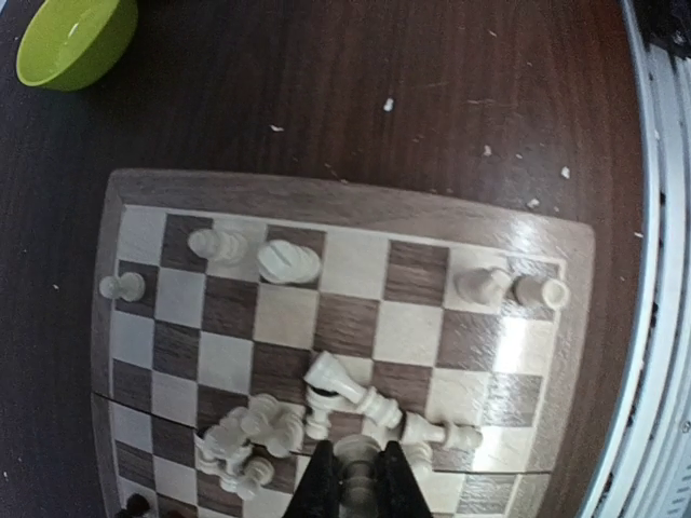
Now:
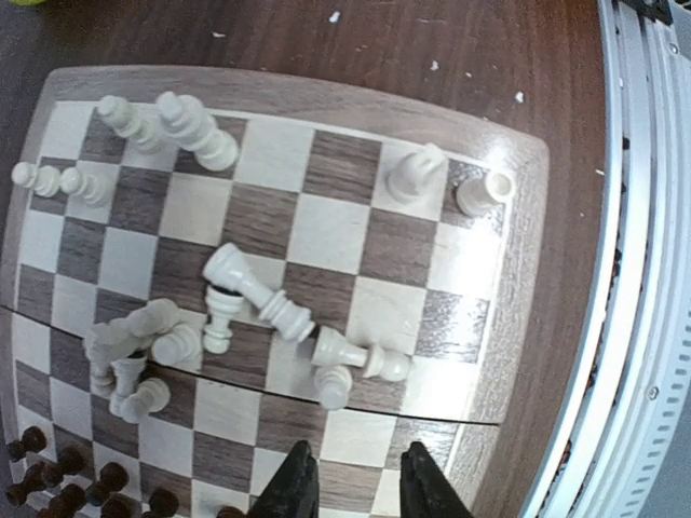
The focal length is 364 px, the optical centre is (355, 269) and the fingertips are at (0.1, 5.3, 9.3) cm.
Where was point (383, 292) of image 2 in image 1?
[456, 379]
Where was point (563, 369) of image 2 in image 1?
[605, 415]
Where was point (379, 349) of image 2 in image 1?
[454, 426]
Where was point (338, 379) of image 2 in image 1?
[423, 455]
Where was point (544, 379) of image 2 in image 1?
[589, 426]
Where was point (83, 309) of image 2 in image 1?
[185, 401]
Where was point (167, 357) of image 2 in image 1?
[282, 451]
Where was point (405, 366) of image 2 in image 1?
[474, 438]
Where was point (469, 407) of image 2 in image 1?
[525, 461]
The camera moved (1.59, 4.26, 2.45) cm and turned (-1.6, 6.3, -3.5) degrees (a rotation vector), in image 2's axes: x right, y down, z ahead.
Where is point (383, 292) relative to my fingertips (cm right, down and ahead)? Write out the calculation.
Match in image 1: (456, 379)
Lens distortion: too large to triangulate
Depth ≈ 15.4 cm
Right of the camera = (x - centre x) · depth / focal length = (383 - 355) · 15.4 / 364 = 1.2 cm
Down from the camera = (y - centre y) · depth / focal length = (292 - 269) · 15.4 / 364 = 1.0 cm
Offset = (right, down, depth) - fingertips = (1.2, 1.0, 15.4) - (0.1, 5.3, 9.3) = (1.1, -4.3, 6.1) cm
Between the fingers? no
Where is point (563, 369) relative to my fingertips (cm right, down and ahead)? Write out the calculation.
Match in image 1: (605, 415)
Lens distortion: too large to triangulate
Depth ≈ 18.6 cm
Right of the camera ≈ 12.3 cm
Down from the camera ≈ 5.9 cm
Offset = (right, down, depth) - fingertips = (12.3, 5.9, 18.6) - (0.1, 5.3, 9.3) = (12.2, 0.6, 9.3) cm
Between the fingers? no
